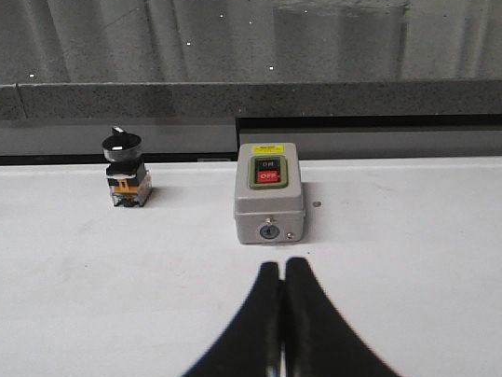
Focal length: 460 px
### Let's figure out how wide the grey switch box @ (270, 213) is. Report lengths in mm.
Roughly 55 mm.

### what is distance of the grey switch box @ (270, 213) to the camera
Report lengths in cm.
Roughly 37.6 cm.

